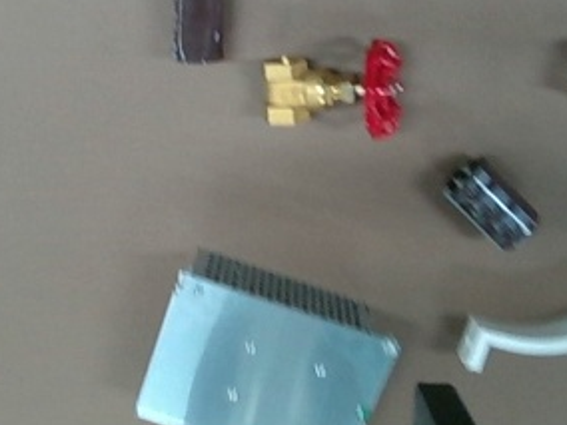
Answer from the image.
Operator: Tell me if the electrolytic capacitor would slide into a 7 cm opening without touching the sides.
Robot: yes
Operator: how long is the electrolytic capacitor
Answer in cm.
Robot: ~5 cm
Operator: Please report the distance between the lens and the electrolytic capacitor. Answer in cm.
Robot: ~42 cm
